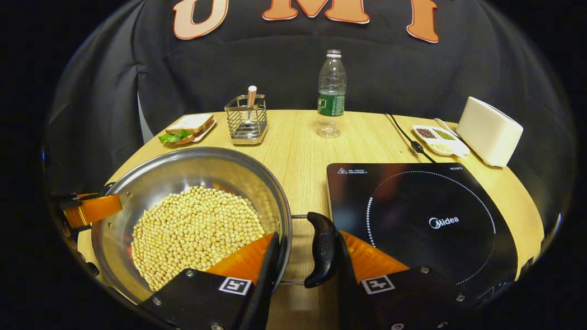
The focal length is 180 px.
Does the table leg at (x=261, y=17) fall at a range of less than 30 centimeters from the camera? The camera can't see the table leg from here.
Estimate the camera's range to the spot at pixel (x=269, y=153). It's 40.0 centimeters away.
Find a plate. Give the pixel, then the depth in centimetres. (x=203, y=133), 46.3 centimeters
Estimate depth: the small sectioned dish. Looks like 38.3 centimeters.
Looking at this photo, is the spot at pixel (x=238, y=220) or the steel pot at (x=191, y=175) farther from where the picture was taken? The steel pot at (x=191, y=175), I'd say.
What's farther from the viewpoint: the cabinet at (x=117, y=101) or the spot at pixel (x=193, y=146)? There isn't a cabinet in this view.
